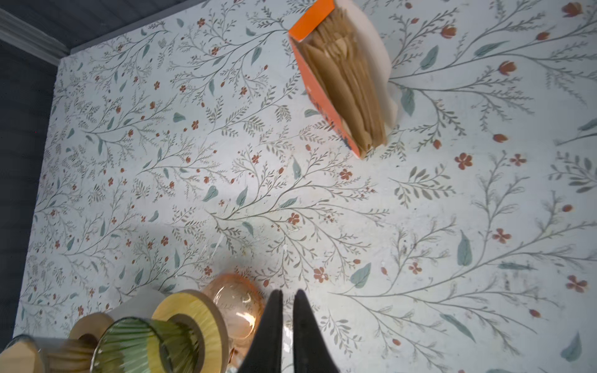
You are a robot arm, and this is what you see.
Q: Determine whether pixel (264,189) is positioned at a distance of less than 0.2 m from the camera. (yes/no)
A: No.
Q: How far is pixel (439,207) away from pixel (74,204)?
A: 0.699 m.
Q: Which sits further from the lens, pixel (357,107) or pixel (74,204)?
A: Pixel (74,204).
Q: Can you tell how far pixel (72,121) is from the camera?
A: 0.521 m.
Q: Give the depth of pixel (475,259) relative to the camera.
A: 0.219 m.
Q: So how far is pixel (357,107) from pixel (475,259)?
A: 0.194 m.
Q: From where this photo was taken, how far away is pixel (62,283)?
A: 0.457 m.
